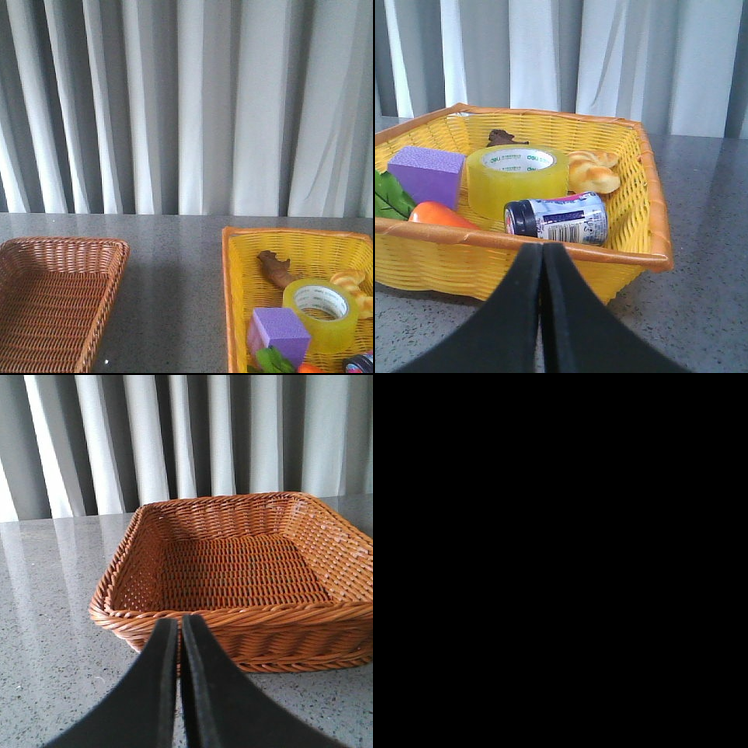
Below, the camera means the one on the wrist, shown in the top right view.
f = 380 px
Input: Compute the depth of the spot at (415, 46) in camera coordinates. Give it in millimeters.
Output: 727 mm or so.
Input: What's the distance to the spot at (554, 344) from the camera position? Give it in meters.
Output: Maybe 0.069 m.
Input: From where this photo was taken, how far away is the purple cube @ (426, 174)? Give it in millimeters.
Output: Roughly 321 mm.
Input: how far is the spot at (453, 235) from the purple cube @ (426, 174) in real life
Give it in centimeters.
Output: It's about 12.8 cm.
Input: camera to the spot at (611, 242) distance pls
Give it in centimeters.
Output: Its depth is about 33.1 cm.
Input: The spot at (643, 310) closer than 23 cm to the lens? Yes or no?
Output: No.
